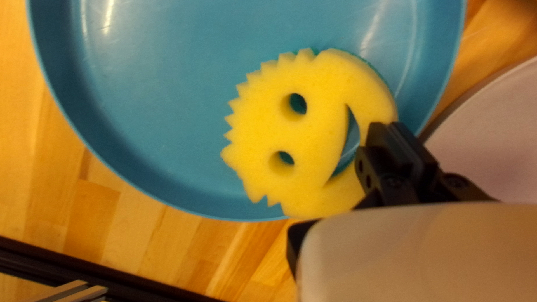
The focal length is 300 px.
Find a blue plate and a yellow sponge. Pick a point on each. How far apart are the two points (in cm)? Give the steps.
Blue plate: pixel (148, 60), depth ≈ 19.9 cm
Yellow sponge: pixel (288, 121), depth ≈ 17.4 cm
Offset across the image ≈ 10.1 cm
Depth offset = 19.9 - 17.4 = 2.5 cm
Distance = √(offset across the image² + depth offset²) = √(10.1² + 2.5²) = 10.4 cm
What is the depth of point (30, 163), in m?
0.237
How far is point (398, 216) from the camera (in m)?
0.077
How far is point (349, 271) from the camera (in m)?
0.066
